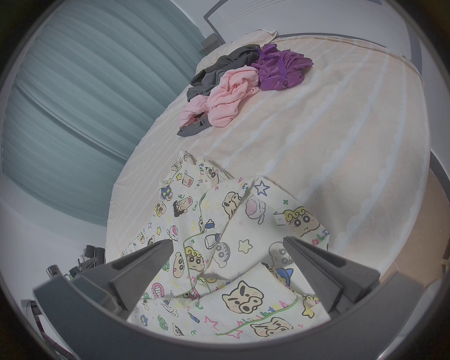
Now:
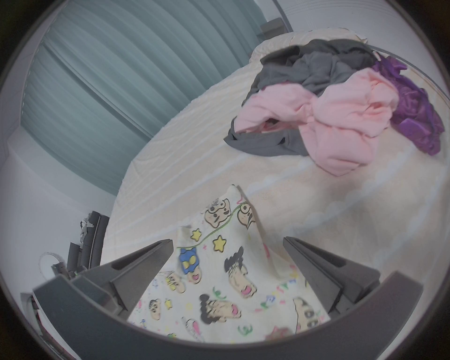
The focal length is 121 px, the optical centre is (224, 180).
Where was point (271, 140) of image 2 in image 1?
[197, 125]
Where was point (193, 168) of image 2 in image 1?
[163, 156]
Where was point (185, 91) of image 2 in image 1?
[147, 112]
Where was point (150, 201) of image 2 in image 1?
[139, 190]
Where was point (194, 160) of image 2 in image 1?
[163, 152]
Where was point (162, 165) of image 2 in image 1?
[142, 167]
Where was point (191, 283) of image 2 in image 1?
[168, 201]
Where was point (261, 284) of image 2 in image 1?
[194, 175]
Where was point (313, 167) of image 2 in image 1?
[214, 128]
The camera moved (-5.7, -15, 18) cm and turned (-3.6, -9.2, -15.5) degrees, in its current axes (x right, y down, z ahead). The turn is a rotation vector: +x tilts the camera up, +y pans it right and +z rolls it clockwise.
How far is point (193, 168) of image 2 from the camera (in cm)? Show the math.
In image 1: (163, 156)
Lens distortion: too large to triangulate
Depth by eye ≈ 30.9 cm
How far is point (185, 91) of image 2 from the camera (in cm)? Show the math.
In image 1: (147, 112)
Lens distortion: too large to triangulate
Depth by eye ≈ 100.0 cm
